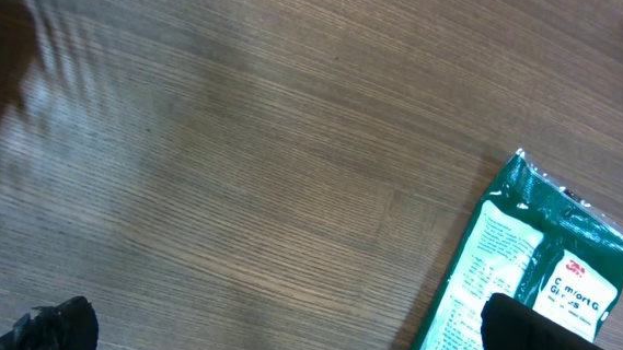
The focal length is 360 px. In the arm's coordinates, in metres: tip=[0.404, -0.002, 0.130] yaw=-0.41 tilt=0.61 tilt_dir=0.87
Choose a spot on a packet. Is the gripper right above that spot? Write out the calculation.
Packet: at (543, 252)
Spot straight below the gripper: (253, 268)
Gap right in the picture ~ 0.217 m
Gap up in the picture ~ 0.010 m
Picture right, in the arm's axes = (cos(yaw), sin(yaw)) = (cos(-0.41), sin(-0.41)) = (0.917, -0.399)
Picture up, in the arm's axes = (-sin(yaw), cos(yaw)) = (0.399, 0.917)
Move = gap right * picture right + gap up * picture up = 0.217 * (0.917, -0.399) + 0.010 * (0.399, 0.917) = (0.203, -0.077) m
New position = tip + move = (0.404, -0.002) + (0.203, -0.077) = (0.607, -0.079) m
Length of the move = sqrt(0.203**2 + (-0.077)**2) = 0.217 m
Lined up (within 0.02 m)? 0.217 >= 0.02, so no
